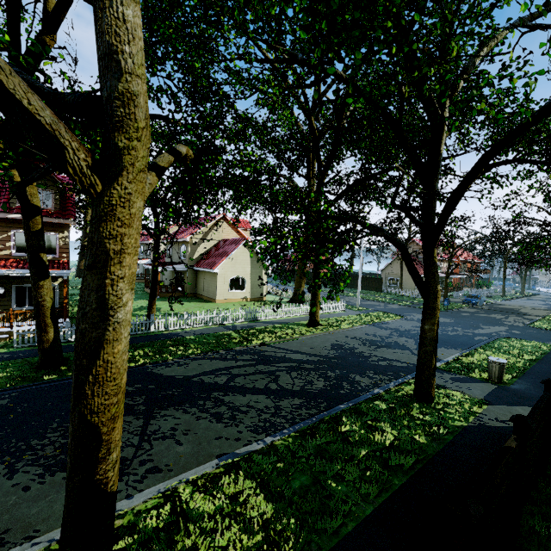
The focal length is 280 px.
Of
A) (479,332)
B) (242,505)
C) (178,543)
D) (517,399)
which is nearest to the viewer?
(178,543)

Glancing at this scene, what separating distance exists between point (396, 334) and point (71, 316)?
22.4 metres

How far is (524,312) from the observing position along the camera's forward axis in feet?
111

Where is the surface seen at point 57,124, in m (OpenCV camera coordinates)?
(-2.02, -1.40, 2.54)

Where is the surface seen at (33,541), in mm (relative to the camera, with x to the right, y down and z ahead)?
(-4062, 4451, 4617)

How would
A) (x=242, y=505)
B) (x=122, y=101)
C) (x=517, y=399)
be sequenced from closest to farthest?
1. (x=122, y=101)
2. (x=242, y=505)
3. (x=517, y=399)

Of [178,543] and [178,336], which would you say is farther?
[178,336]

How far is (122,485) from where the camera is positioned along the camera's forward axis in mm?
5797

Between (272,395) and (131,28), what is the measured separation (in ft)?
32.6

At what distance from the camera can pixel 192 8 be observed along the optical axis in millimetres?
9320

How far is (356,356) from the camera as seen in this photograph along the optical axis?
14438 millimetres

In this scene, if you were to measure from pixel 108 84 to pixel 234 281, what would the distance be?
1006 inches

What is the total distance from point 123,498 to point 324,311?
70.4ft

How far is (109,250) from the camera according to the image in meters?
2.85

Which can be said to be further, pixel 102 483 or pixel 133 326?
pixel 133 326

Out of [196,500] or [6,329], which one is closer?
[196,500]

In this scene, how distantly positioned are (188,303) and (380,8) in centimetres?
2435

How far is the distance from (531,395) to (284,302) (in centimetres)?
2105

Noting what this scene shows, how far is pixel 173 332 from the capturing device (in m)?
16.6

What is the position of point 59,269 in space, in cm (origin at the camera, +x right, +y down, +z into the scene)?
(-1164, -35, 1487)

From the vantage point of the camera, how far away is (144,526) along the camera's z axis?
4848 mm

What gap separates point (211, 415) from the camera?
847 centimetres

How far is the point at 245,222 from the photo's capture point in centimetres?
3531
